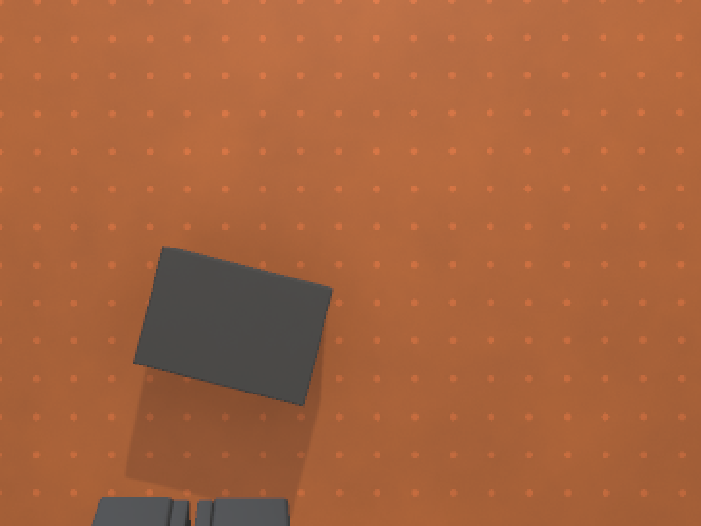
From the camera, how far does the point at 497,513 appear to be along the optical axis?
1.462 ft

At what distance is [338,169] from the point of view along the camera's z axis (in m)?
0.441

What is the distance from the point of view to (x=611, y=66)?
0.450m

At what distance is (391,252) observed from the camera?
1.452 feet

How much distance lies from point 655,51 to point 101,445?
343mm

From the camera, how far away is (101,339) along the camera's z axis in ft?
1.420

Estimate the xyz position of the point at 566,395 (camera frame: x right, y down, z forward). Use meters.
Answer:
(0.108, 0.066, 0.448)

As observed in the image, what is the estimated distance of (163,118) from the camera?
43.5 cm

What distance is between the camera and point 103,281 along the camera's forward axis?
1.421 ft

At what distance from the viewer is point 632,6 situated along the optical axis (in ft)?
1.480

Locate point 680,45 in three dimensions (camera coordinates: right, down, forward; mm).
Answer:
(166, -110, 452)

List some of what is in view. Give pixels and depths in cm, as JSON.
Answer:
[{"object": "box", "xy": [232, 325], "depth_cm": 39.3}]
